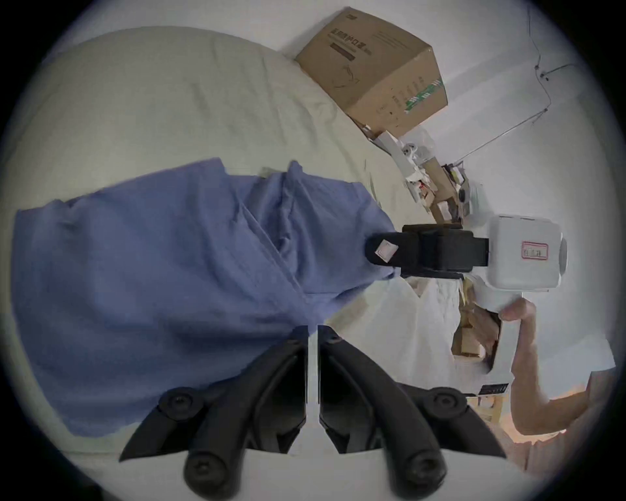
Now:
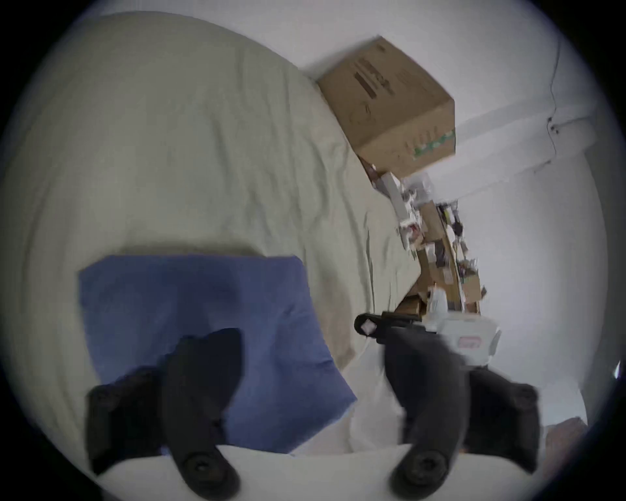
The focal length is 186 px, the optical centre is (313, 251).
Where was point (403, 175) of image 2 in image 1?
[400, 134]
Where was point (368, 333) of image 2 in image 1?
[386, 258]
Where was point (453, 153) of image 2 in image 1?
[446, 105]
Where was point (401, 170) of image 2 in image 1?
[397, 127]
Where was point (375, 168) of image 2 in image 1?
[369, 128]
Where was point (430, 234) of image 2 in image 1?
[440, 193]
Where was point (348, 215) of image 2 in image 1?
[343, 157]
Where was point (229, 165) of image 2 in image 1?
[210, 111]
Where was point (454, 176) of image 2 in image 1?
[455, 135]
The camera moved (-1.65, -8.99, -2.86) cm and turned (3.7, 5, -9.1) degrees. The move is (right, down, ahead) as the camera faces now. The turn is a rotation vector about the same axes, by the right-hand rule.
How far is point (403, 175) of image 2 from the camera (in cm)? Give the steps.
In image 1: (400, 134)
Lens distortion: too large to triangulate
Estimated depth ≈ 102.1 cm
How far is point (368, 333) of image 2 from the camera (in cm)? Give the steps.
In image 1: (386, 258)
Lens distortion: too large to triangulate
Estimated depth ≈ 26.7 cm
